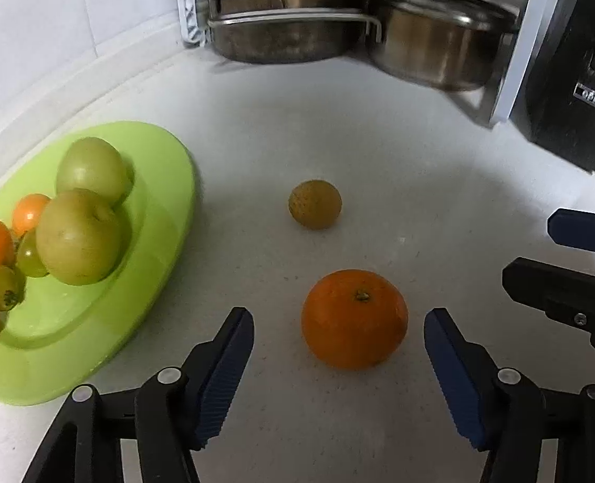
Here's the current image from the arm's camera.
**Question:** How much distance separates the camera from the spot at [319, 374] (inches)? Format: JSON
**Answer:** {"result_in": 5.2}

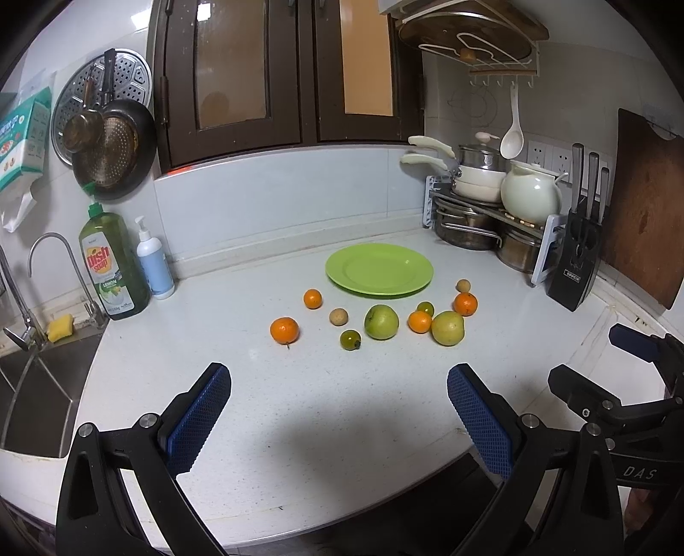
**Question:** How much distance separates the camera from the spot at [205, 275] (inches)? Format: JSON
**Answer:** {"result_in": 22.7}

